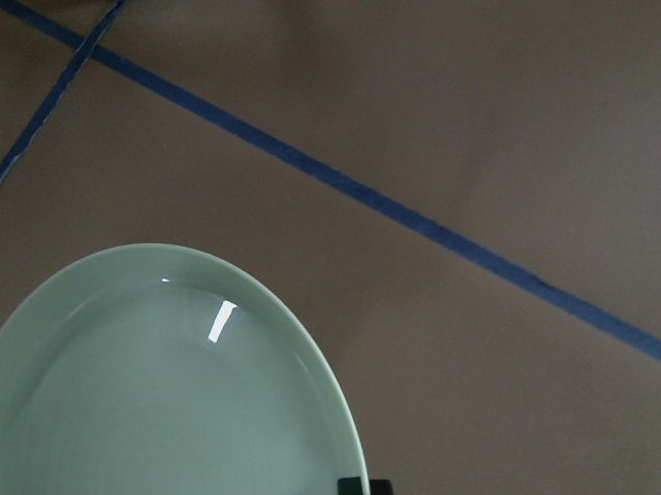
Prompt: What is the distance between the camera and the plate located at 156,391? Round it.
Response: 20 centimetres

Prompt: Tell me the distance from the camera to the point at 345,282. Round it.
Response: 26 centimetres

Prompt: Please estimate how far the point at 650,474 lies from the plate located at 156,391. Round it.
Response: 24 centimetres

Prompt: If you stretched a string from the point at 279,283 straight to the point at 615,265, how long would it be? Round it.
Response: 18 centimetres

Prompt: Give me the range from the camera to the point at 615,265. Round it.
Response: 25 centimetres

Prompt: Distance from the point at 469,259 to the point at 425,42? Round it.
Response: 13 centimetres

